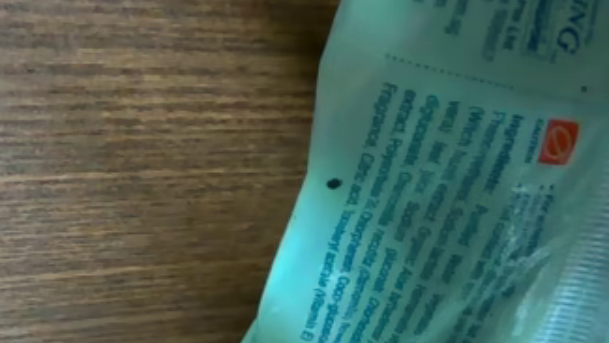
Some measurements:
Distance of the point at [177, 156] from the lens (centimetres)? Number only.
8.5

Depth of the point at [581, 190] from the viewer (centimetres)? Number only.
8.5

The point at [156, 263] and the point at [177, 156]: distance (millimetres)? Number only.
17

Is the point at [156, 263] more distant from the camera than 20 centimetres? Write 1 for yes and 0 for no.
0

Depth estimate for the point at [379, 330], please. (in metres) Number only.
0.088

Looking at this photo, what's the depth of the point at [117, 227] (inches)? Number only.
3.4

